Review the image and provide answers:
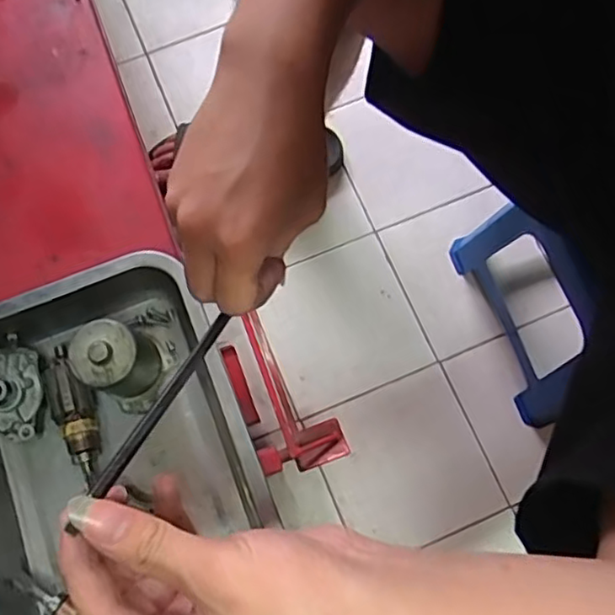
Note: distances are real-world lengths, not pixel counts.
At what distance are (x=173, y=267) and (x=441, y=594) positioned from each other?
0.312 m

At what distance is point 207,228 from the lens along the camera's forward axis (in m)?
0.316

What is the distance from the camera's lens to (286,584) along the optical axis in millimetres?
238

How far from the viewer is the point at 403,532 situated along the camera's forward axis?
0.775 m

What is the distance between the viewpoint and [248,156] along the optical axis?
31.2 cm

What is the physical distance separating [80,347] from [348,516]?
0.465 m

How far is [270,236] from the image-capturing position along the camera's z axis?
1.059 ft

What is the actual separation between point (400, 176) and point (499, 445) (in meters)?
0.394

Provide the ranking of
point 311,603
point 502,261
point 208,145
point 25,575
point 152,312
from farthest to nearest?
1. point 502,261
2. point 152,312
3. point 25,575
4. point 208,145
5. point 311,603

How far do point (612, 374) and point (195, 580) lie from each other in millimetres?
358

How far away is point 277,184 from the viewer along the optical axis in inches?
12.47

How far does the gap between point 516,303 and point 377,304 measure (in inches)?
7.27

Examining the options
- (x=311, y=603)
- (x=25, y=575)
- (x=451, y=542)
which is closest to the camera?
(x=311, y=603)

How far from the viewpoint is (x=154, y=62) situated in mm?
938

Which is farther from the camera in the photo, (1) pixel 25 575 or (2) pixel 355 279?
(2) pixel 355 279

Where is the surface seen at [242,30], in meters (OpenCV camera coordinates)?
(-0.033, -0.141, 0.319)

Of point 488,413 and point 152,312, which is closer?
point 152,312

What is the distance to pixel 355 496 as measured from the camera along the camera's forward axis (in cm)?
79.0

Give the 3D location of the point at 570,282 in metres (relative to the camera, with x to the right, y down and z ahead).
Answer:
(0.271, -0.026, 0.650)

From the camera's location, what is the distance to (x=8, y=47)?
1.886 ft

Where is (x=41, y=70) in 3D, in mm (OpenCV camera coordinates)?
(-243, -216, 572)

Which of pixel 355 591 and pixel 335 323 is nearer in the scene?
pixel 355 591

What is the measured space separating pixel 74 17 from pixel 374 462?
59.8 cm
